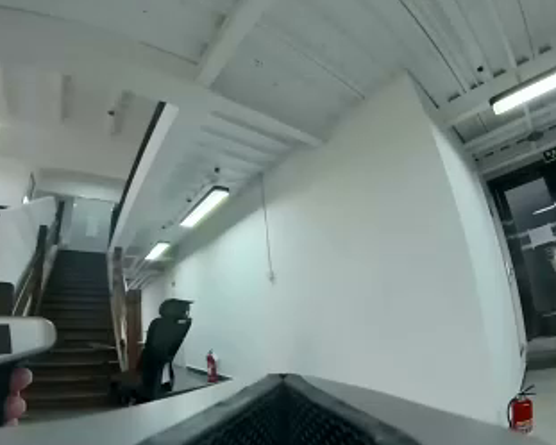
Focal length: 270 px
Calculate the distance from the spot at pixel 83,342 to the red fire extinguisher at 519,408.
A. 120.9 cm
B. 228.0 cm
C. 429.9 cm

C

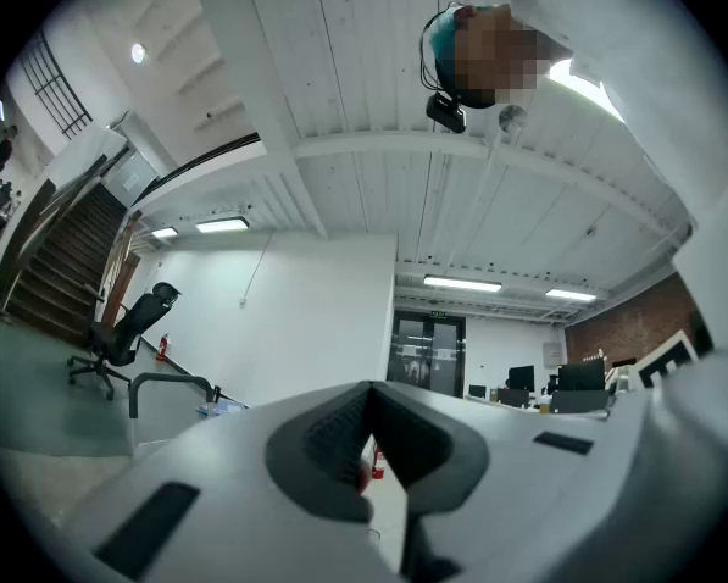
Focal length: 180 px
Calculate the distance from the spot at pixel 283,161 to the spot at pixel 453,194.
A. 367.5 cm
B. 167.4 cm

B

